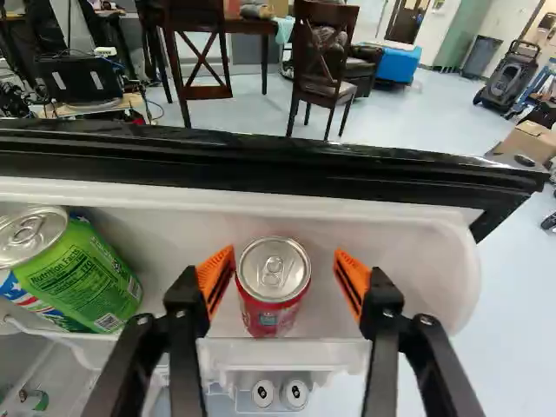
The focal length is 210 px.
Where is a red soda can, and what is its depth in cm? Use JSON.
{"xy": [268, 311], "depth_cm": 14.3}
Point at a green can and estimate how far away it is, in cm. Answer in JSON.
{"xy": [80, 275], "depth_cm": 14.1}
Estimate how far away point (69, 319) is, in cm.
15.4
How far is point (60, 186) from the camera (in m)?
0.131
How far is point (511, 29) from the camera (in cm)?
437.2
